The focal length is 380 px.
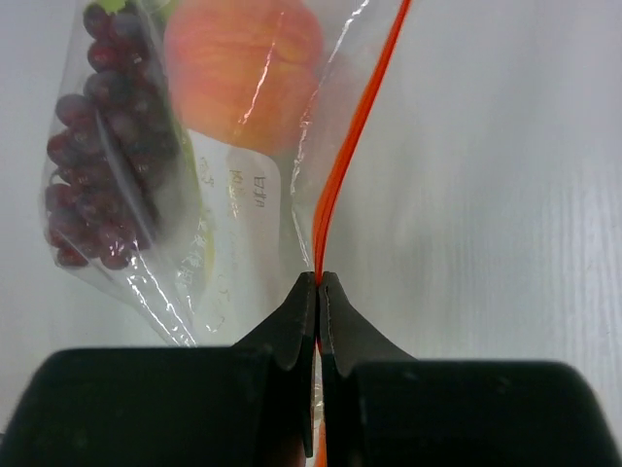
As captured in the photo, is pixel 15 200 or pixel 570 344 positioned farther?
pixel 15 200

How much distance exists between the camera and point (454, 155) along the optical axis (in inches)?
8.27

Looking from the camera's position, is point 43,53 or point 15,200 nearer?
point 43,53

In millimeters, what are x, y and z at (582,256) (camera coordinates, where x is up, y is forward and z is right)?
(-11, 191, 136)

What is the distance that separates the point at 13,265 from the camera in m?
0.34

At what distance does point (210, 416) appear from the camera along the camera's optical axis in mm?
31

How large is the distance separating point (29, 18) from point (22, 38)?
1.7cm

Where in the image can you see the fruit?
(243, 68)

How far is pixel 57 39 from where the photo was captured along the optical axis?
1.010 feet

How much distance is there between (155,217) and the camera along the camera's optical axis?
20.6 cm

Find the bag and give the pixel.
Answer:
(243, 204)

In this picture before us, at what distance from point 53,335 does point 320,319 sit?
13.01 inches

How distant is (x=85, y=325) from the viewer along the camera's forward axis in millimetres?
314

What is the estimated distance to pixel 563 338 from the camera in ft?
0.64

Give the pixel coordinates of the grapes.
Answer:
(97, 146)

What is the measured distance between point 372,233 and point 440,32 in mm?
118

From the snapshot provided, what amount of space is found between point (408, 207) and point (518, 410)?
19.5 centimetres

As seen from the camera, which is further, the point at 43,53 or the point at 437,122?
the point at 43,53

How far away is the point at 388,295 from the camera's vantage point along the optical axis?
227mm

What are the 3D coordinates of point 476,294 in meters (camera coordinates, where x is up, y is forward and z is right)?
(-0.033, 0.210, 0.089)
